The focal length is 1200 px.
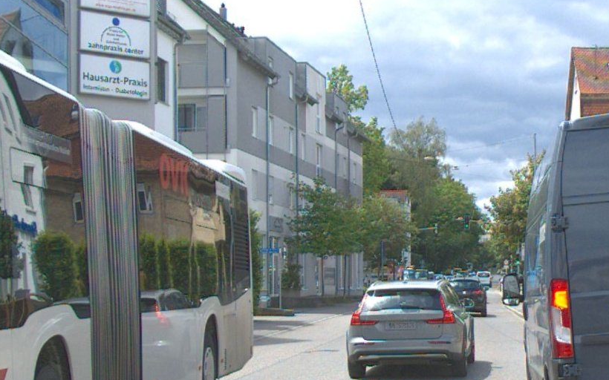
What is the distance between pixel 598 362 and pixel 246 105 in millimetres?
48778

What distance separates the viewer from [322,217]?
6339 cm

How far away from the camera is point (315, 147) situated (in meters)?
71.4

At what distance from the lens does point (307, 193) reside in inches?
2531

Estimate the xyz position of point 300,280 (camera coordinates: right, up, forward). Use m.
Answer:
(-0.19, -4.30, 60.47)

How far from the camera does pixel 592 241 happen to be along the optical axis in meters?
9.23

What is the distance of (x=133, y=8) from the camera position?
110 feet

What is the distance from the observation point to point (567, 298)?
998cm

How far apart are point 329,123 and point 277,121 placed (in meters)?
13.2

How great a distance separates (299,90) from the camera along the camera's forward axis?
220ft

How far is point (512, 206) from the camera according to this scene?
3057 inches

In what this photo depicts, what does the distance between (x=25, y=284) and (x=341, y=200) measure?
61.9 m

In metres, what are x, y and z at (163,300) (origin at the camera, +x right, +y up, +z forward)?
(-1.39, -1.04, 12.10)

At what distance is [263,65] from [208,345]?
44285 millimetres

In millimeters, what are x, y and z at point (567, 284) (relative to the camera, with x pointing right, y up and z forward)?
(2051, -701, 9215)

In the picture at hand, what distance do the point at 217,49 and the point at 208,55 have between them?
1.63 ft

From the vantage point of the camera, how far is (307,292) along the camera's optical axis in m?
68.4

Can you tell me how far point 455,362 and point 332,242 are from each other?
44786mm
